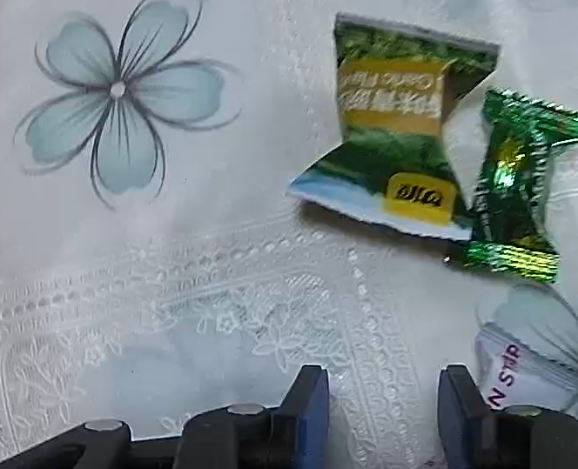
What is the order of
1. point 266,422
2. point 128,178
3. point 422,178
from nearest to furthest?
point 266,422
point 422,178
point 128,178

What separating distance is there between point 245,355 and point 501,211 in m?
0.087

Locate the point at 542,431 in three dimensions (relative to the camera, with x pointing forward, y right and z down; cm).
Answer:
(9.4, 3.9, 3.1)

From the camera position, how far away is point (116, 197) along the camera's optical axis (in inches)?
8.15

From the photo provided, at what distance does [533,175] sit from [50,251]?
15.4 centimetres

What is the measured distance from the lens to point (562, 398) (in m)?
0.179

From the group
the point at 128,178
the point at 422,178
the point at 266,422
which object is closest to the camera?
the point at 266,422

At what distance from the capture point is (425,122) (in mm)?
177

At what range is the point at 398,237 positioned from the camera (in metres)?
0.197

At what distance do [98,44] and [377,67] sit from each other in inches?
4.14

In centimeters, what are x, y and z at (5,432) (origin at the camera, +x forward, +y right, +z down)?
(18.9, -9.3, 6.3)

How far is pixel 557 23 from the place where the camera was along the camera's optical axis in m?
0.215

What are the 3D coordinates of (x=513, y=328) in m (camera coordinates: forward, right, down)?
(0.187, 0.067, 0.029)

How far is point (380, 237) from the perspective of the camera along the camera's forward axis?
0.198m

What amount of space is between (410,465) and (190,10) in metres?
0.171

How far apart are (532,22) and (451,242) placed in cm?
9.2

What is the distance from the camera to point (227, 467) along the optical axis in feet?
0.285

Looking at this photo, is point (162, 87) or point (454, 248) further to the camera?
point (162, 87)

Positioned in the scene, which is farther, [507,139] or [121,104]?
[121,104]

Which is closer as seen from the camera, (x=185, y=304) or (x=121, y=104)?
(x=185, y=304)

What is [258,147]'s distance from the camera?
0.684 ft

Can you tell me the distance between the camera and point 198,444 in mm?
94
